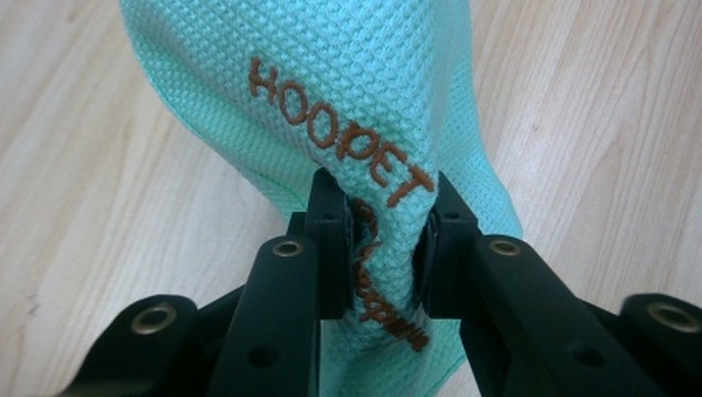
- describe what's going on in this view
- A black two-jaw gripper is pinching a teal textured cloth item around its middle, bunching it up. The fabric has HOOPET embroidered on it, with more stitching partly hidden in the folds. Behind it is a pale wood-grain surface.
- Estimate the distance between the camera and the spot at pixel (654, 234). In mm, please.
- 163 mm.
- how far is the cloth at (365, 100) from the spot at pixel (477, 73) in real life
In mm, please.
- 122 mm.
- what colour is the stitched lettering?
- Brown
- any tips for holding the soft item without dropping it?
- Pinch a bunched fold firmly
